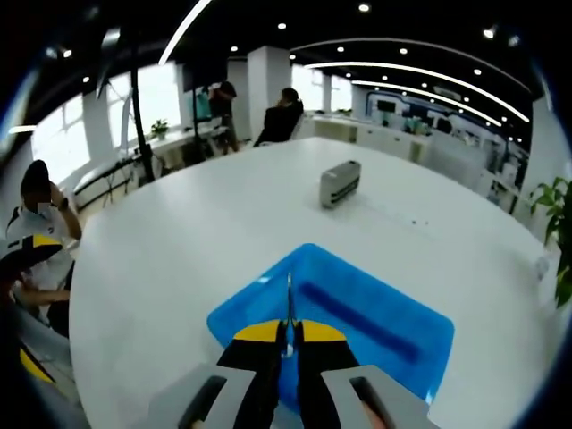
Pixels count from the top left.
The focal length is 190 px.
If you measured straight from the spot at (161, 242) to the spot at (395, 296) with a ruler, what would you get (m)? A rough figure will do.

I get 0.33 metres.

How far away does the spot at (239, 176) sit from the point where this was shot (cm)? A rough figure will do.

I'd estimate 48 centimetres.

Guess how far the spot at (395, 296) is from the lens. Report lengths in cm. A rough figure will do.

That's 13 centimetres.

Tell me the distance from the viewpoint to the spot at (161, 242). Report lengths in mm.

About 265 millimetres from the camera.

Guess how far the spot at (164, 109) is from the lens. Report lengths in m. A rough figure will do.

2.51 metres.

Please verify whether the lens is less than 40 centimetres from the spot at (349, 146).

No

